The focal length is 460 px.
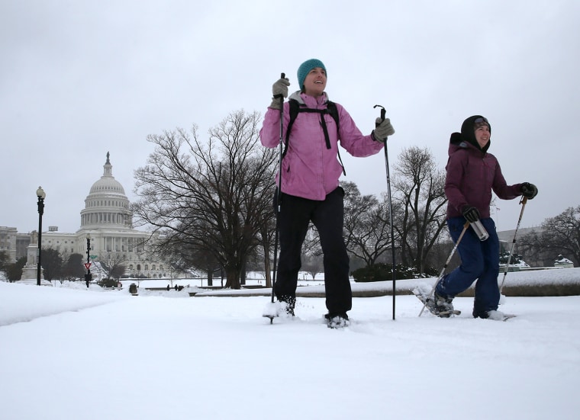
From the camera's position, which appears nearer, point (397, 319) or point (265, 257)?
point (397, 319)

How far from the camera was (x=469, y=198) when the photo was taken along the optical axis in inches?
163

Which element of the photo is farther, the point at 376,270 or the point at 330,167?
the point at 376,270

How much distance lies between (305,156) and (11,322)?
2371 mm

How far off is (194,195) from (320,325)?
24.5 m

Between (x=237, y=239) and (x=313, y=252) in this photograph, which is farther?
(x=313, y=252)

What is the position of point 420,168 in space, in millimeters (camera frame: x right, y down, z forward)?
(7520, -2426, 26500)

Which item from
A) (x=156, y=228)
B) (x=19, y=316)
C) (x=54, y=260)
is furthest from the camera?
(x=54, y=260)

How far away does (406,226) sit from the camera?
28.4 m

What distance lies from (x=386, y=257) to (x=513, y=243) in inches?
2235

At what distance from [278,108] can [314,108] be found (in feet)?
1.23

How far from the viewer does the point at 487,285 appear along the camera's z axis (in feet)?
13.0

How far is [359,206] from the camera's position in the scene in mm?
34688

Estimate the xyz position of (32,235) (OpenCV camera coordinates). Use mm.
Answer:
(-26646, 2605, 47438)

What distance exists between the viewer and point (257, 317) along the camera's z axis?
13.6 feet

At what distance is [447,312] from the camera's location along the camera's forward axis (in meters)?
3.99

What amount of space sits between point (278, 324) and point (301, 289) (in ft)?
36.2

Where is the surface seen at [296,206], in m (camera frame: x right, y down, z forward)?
(0.05, -0.02, 3.66)

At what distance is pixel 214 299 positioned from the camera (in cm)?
956

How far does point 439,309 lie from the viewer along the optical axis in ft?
13.4

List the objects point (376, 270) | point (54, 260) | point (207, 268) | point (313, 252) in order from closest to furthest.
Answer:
1. point (376, 270)
2. point (313, 252)
3. point (207, 268)
4. point (54, 260)

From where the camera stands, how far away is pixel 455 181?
4.07 meters

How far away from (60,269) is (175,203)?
47.7 meters
